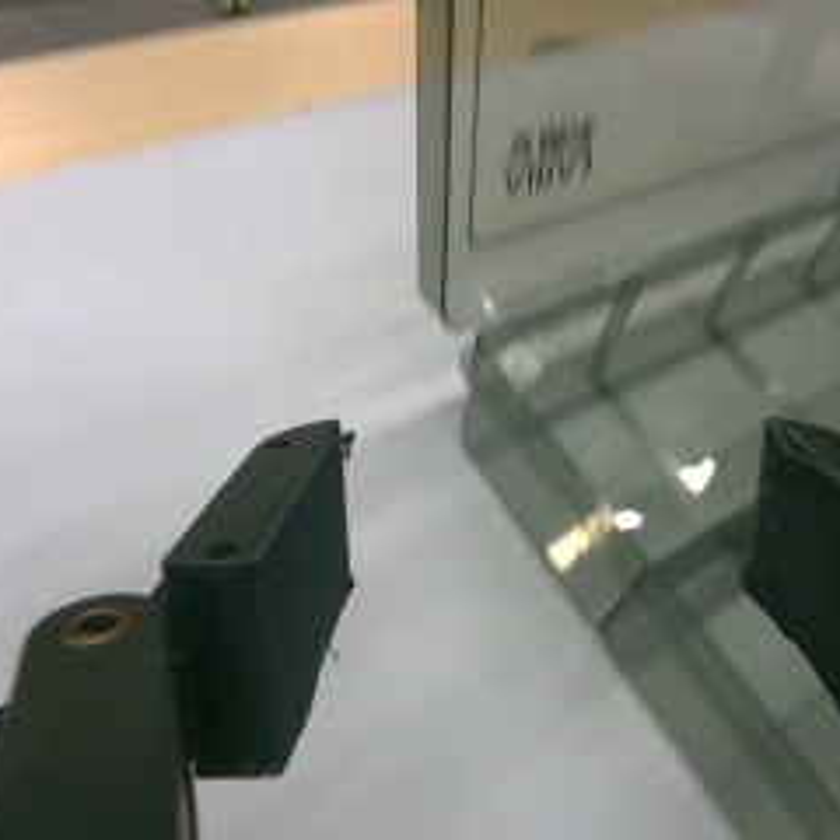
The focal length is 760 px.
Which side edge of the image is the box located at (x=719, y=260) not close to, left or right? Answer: left
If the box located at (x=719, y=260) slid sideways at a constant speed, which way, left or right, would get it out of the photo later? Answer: left
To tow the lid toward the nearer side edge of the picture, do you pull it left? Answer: no
